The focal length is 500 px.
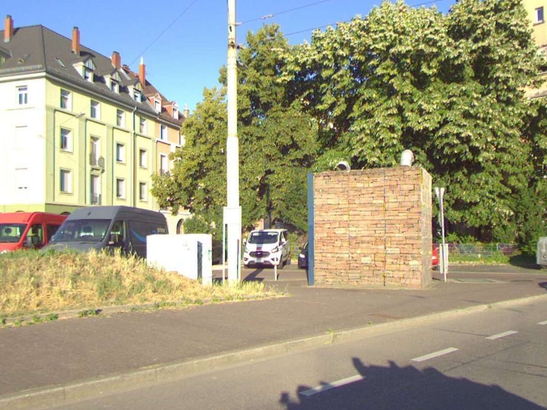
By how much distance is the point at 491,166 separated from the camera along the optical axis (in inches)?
1052

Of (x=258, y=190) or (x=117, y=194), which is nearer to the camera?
(x=258, y=190)

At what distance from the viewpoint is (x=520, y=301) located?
11592 millimetres

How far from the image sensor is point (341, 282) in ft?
51.5

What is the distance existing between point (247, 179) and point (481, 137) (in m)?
13.7

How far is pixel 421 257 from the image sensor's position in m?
14.8

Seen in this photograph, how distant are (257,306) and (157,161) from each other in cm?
4477

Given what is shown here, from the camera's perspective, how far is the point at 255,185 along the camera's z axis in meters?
36.1

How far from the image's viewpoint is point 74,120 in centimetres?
4071

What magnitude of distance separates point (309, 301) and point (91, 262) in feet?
15.2

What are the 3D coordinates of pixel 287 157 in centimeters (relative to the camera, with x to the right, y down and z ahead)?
(81, -293, 3244)

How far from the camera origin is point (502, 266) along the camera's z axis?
2476 cm

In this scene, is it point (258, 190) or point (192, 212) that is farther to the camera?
point (258, 190)

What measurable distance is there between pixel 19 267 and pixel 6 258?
402 millimetres

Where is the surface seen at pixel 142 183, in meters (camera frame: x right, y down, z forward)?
(-13.35, -2.16, 49.73)

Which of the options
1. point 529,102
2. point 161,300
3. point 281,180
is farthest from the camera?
point 281,180

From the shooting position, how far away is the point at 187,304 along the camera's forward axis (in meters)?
9.52

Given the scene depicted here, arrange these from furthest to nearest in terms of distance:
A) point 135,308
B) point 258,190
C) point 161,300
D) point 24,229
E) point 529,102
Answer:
point 258,190, point 529,102, point 24,229, point 161,300, point 135,308

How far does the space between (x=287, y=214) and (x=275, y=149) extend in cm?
422

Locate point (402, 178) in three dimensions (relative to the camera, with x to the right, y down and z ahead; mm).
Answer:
(3783, -759, 15159)

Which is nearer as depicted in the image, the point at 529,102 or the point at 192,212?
the point at 529,102

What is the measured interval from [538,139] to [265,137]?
50.6 feet

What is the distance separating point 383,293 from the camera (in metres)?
12.5
